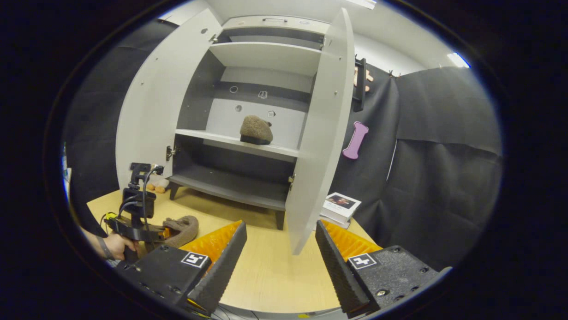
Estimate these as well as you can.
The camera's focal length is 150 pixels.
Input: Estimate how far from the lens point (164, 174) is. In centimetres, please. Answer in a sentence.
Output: The camera sees point (164, 174) at a depth of 40.1 centimetres.
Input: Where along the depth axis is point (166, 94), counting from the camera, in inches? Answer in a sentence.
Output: Along the camera's viewing axis, point (166, 94) is 12.3 inches out.
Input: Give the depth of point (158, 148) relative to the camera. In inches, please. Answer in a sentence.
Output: The estimated depth of point (158, 148) from the camera is 14.1 inches.
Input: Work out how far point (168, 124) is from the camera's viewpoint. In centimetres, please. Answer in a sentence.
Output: Along the camera's viewing axis, point (168, 124) is 37.7 centimetres out.
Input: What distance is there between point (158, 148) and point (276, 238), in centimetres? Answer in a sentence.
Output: The actual distance between point (158, 148) and point (276, 238) is close to 52.4 centimetres.
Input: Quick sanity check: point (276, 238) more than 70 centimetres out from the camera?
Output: no
